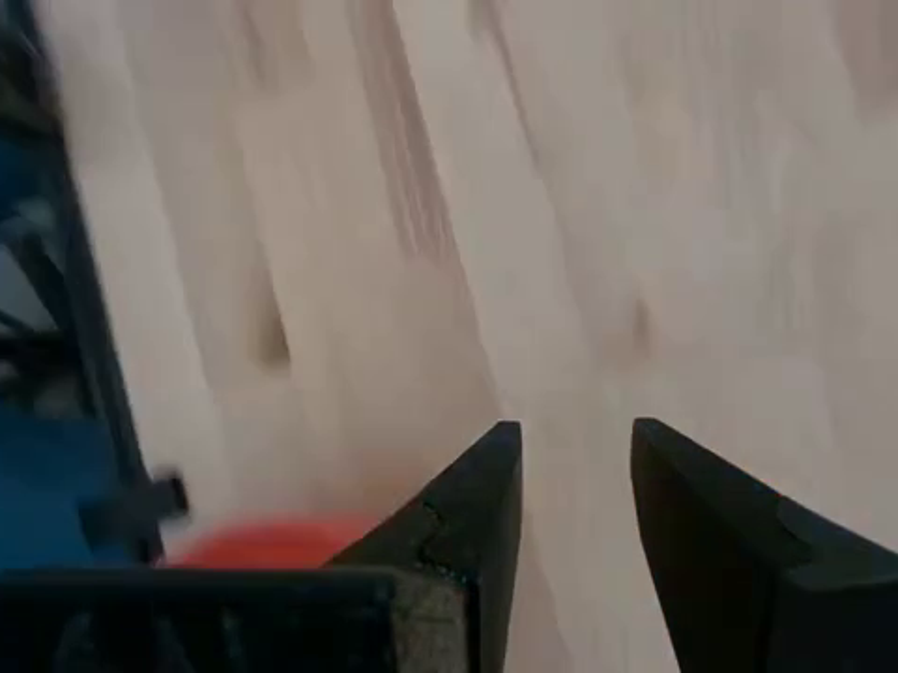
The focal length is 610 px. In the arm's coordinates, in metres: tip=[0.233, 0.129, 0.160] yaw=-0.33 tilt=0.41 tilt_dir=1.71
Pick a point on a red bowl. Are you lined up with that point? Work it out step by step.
Red bowl: pixel (262, 543)
Where the gripper would land: (610, 381)
Error right in the picture ~ -0.154 m
Error up in the picture ~ -0.074 m
Picture right, in the arm's axes = (cos(yaw), sin(yaw)) = (cos(-0.33), sin(-0.33)) = (0.946, -0.324)
Picture up, in the arm's axes = (-sin(yaw), cos(yaw)) = (0.324, 0.946)
Move = error right * picture right + error up * picture up = -0.154 * (0.946, -0.324) + (-0.074) * (0.324, 0.946) = (-0.170, -0.020) m
Goal = tip + move = (0.233, 0.129) + (-0.170, -0.020) = (0.063, 0.109) m
Length of the move = sqrt((-0.170)**2 + (-0.020)**2) = 0.171 m
Lined up (within 0.02 m)? 0.171 >= 0.02, so no
